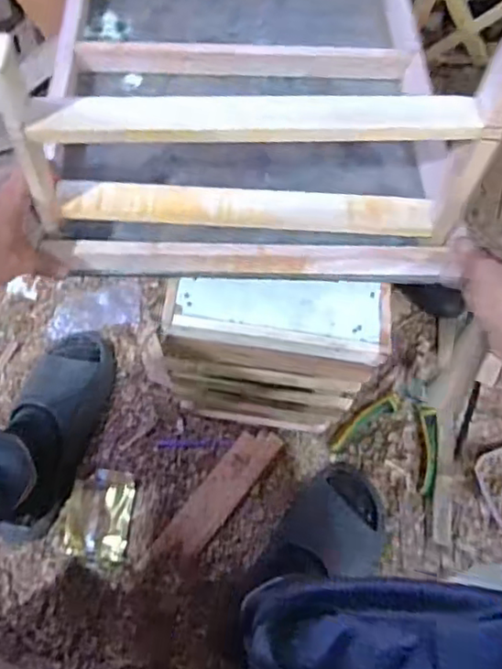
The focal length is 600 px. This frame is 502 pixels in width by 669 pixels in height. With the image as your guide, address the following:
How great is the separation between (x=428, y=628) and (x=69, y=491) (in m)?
0.47

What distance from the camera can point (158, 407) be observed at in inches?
31.22

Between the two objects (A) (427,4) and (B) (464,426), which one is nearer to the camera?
(B) (464,426)

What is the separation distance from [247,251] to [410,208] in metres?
0.14

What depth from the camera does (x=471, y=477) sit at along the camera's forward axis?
0.81 m

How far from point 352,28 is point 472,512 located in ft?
1.97

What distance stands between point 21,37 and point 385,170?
2.331ft

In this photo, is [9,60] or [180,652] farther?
[9,60]

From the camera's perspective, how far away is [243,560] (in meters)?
0.77

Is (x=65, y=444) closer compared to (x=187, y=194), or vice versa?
(x=187, y=194)

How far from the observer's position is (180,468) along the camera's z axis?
776mm

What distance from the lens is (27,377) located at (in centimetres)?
81.4

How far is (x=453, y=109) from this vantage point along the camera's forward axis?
16.88 inches

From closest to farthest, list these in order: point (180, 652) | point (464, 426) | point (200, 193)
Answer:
1. point (200, 193)
2. point (180, 652)
3. point (464, 426)

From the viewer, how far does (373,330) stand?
0.54 metres

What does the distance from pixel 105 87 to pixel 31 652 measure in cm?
61.5

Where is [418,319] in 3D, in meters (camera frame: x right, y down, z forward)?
(0.229, -0.027, 0.865)

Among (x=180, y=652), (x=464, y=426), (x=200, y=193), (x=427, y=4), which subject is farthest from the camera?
(x=427, y=4)

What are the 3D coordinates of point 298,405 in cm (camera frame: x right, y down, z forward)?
(5.2, 7.8, 72.4)

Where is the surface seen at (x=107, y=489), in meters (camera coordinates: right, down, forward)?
(-0.178, 0.184, 0.754)

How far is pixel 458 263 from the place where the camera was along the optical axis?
1.695 ft

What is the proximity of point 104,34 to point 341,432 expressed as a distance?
573 millimetres

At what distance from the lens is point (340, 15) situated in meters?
0.65
